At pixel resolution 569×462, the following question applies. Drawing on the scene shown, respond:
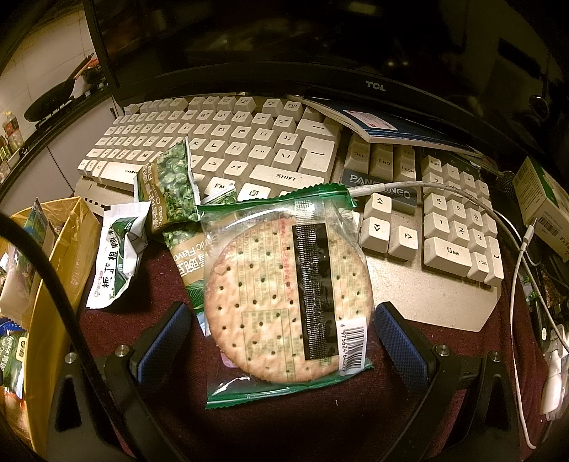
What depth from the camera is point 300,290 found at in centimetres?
8.7

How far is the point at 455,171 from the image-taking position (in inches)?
5.05

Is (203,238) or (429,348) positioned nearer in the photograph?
(429,348)

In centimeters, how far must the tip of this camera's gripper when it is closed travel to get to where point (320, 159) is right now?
9.2

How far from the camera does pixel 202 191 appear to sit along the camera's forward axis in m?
0.128

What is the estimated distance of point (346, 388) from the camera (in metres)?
0.085

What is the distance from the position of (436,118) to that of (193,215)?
21.2 centimetres

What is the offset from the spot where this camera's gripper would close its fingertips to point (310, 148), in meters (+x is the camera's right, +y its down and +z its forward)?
(0.018, -0.099, 0.010)

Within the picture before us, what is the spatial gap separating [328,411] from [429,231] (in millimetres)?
115

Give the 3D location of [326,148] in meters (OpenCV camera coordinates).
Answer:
(0.030, -0.063, 0.139)

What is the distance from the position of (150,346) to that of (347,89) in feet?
0.733

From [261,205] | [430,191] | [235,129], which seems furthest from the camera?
[235,129]

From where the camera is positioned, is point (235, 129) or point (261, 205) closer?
point (261, 205)

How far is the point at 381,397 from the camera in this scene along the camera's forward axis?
0.263ft

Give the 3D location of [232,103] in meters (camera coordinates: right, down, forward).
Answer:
(-0.047, -0.125, 0.170)

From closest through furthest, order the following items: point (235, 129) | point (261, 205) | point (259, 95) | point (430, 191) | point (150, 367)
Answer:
1. point (150, 367)
2. point (261, 205)
3. point (430, 191)
4. point (235, 129)
5. point (259, 95)

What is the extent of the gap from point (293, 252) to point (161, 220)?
3.04 inches

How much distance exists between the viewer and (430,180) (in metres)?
0.127

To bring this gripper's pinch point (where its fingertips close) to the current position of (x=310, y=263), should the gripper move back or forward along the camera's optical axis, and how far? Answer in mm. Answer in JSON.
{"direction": "back", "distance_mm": 40}

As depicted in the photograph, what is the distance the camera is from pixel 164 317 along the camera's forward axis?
0.085 meters

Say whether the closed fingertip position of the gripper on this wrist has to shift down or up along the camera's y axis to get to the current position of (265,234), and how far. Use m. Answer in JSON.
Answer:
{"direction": "up", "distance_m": 0.039}

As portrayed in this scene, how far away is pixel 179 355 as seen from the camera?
0.094 metres

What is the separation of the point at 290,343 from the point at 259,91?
21.2 centimetres

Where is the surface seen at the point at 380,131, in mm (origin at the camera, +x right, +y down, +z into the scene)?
(57, -64, 109)

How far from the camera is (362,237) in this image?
4.48 inches

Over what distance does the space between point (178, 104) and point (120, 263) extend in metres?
0.172
